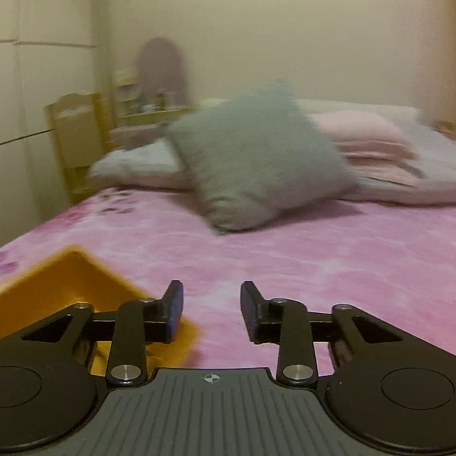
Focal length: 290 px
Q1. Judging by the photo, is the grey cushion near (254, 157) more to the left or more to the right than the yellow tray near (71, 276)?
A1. right

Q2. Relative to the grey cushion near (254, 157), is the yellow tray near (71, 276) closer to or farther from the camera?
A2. closer

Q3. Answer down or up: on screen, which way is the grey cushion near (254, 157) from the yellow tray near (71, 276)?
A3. up

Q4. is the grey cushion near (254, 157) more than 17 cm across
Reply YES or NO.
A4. YES

